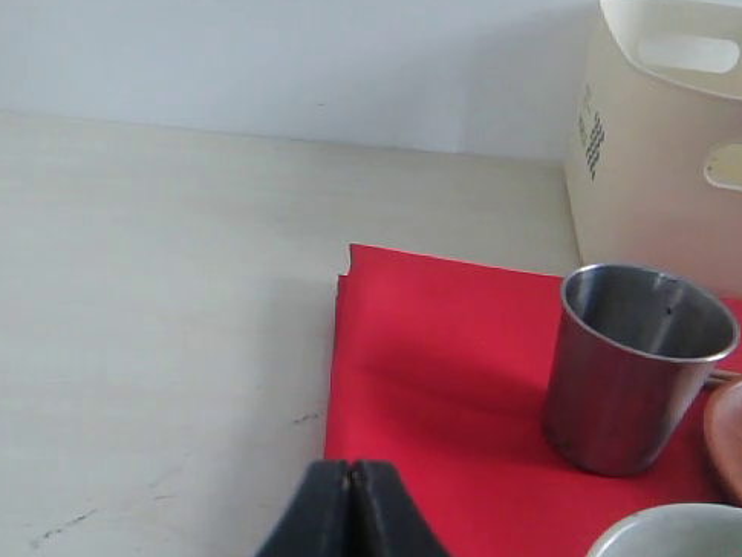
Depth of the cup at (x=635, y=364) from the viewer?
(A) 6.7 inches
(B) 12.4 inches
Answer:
(B)
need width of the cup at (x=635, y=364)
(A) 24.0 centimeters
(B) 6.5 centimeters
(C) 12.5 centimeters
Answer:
(B)
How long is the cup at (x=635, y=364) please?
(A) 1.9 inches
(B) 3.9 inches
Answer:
(B)
